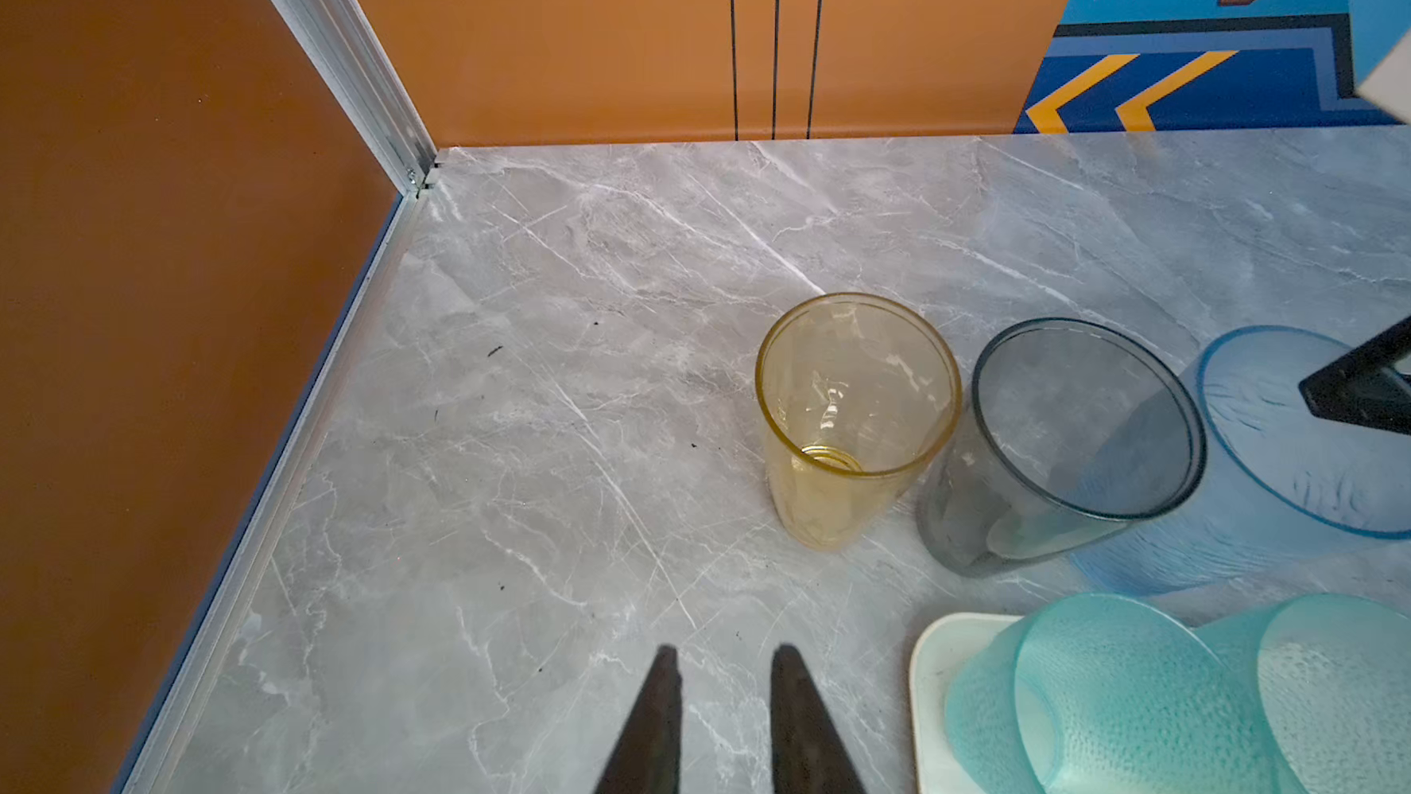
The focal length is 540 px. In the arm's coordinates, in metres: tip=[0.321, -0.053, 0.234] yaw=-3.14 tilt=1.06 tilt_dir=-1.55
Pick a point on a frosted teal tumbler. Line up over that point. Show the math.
Frosted teal tumbler: at (1108, 733)
Going straight down, the gripper lands at: (736, 732)
Gap right in the picture ≈ 0.162 m
Gap up in the picture ≈ -0.004 m
Picture right, in the arm's axes = (cos(yaw), sin(yaw)) = (cos(-3.14), sin(-3.14)) = (-1.000, -0.002)
Picture up, in the arm's axes = (-sin(yaw), cos(yaw)) = (0.002, -1.000)
Move = gap right · picture right + gap up · picture up = 0.162 · (-1.000, -0.002) + (-0.004) · (0.002, -1.000) = (-0.162, 0.004) m
Goal = tip + move = (0.321, -0.053) + (-0.162, 0.004) = (0.159, -0.049) m
Length of the move = √((-0.162)² + 0.004²) = 0.162 m
Lined up before the move (within 0.02 m)? 0.162 ≥ 0.02, so no
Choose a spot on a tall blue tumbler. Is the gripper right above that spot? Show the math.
Tall blue tumbler: at (1310, 485)
Going straight down, the gripper lands at: (736, 732)
Gap right in the picture ≈ 0.253 m
Gap up in the picture ≈ 0.079 m
Picture right, in the arm's axes = (cos(yaw), sin(yaw)) = (cos(-3.14), sin(-3.14)) = (-1.000, -0.002)
Picture up, in the arm's axes = (-sin(yaw), cos(yaw)) = (0.002, -1.000)
Move = gap right · picture right + gap up · picture up = 0.253 · (-1.000, -0.002) + 0.079 · (0.002, -1.000) = (-0.253, -0.080) m
Goal = tip + move = (0.321, -0.053) + (-0.253, -0.080) = (0.068, -0.133) m
Length of the move = √((-0.253)² + (-0.080)²) = 0.265 m
Lined up (within 0.02 m)? 0.265 ≥ 0.02, so no
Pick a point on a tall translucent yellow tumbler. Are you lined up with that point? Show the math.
Tall translucent yellow tumbler: at (891, 366)
Going straight down, the gripper lands at: (736, 732)
Gap right in the picture ≈ 0.078 m
Gap up in the picture ≈ 0.134 m
Picture right, in the arm's axes = (cos(yaw), sin(yaw)) = (cos(-3.14), sin(-3.14)) = (-1.000, -0.002)
Picture up, in the arm's axes = (-sin(yaw), cos(yaw)) = (0.002, -1.000)
Move = gap right · picture right + gap up · picture up = 0.078 · (-1.000, -0.002) + 0.134 · (0.002, -1.000) = (-0.078, -0.134) m
Goal = tip + move = (0.321, -0.053) + (-0.078, -0.134) = (0.243, -0.187) m
Length of the move = √((-0.078)² + (-0.134)²) = 0.155 m
Lined up (within 0.02 m)? 0.155 ≥ 0.02, so no
